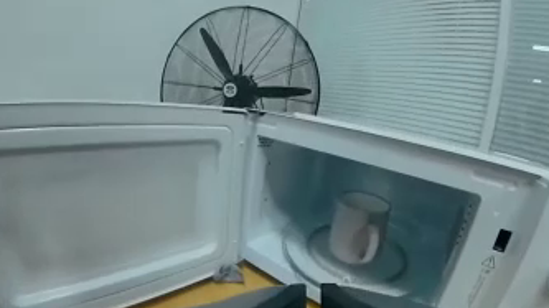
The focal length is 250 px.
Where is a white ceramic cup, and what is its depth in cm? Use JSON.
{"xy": [360, 221], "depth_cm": 33.3}
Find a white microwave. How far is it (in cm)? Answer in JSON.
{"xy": [139, 195], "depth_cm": 24.5}
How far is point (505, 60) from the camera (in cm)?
63.9
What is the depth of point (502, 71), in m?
0.651
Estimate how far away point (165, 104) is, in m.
0.238
